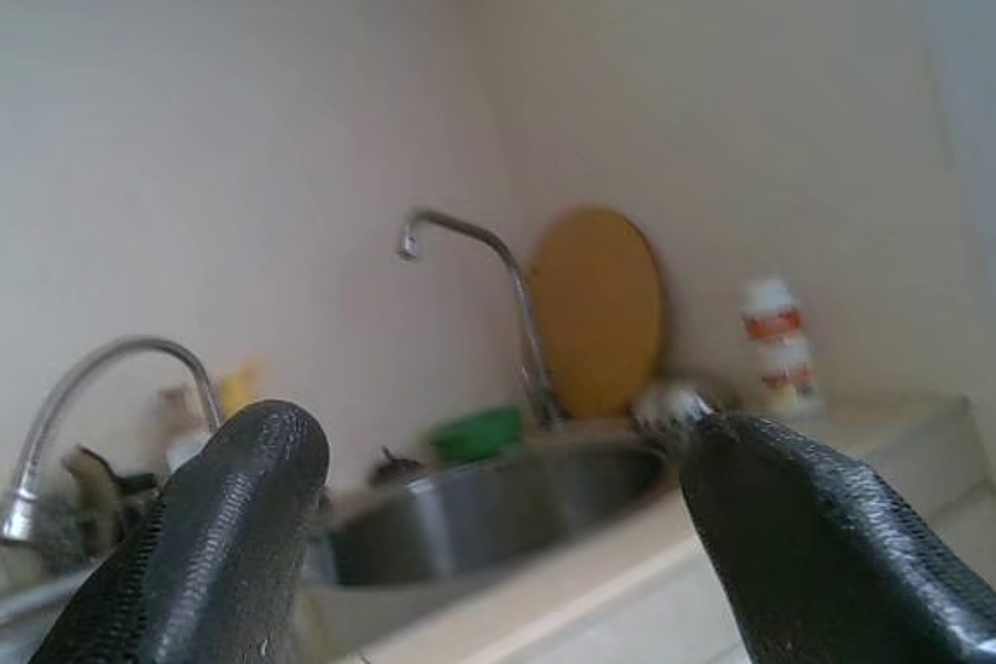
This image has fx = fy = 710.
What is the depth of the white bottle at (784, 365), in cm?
66.9
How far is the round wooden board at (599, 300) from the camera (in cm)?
90.6
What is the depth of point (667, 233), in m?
0.822
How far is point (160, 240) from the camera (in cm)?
87.1
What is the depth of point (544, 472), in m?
0.828
